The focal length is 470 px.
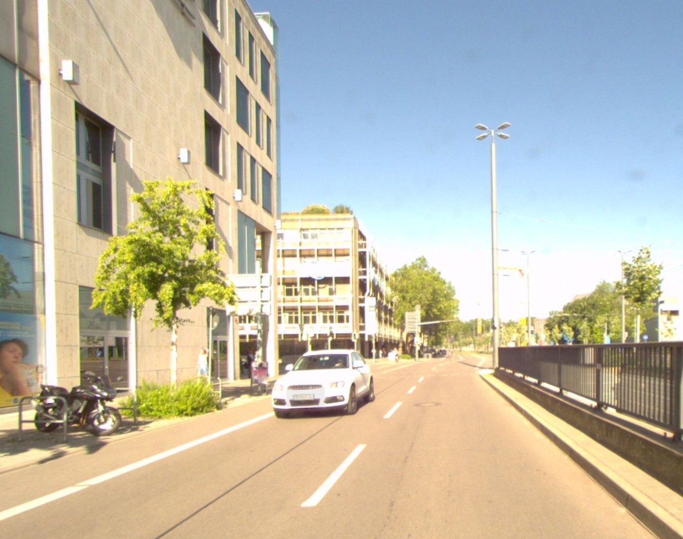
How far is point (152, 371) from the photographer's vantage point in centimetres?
1894

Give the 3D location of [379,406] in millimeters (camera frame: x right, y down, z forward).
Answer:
(1154, 3982, 13328)

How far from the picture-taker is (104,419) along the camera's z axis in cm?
1038

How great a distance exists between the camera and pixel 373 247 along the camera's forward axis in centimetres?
7302

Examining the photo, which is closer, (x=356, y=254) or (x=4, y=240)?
(x=4, y=240)

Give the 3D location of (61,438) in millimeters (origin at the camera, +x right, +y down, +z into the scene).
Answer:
(-5691, 3631, 10909)

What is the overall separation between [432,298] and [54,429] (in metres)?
65.2

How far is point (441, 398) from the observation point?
1440cm

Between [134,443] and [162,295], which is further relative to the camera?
[162,295]

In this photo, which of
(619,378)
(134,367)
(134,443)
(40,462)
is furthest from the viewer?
(134,367)

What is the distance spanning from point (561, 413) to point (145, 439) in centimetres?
869

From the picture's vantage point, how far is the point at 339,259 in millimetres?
70854

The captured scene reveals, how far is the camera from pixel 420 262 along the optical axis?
7957 cm

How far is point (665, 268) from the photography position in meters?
19.7

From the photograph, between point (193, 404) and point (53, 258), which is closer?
point (193, 404)

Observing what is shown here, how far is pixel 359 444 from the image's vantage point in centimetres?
818

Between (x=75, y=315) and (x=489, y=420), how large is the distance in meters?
12.6

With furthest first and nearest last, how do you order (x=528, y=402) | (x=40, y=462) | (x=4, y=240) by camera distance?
(x=4, y=240)
(x=528, y=402)
(x=40, y=462)

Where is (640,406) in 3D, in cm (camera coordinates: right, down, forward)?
(346, 154, 466)

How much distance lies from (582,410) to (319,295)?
6280 centimetres

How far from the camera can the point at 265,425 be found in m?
11.3

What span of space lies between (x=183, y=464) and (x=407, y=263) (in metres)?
73.5

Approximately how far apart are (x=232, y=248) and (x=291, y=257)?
46.2 meters
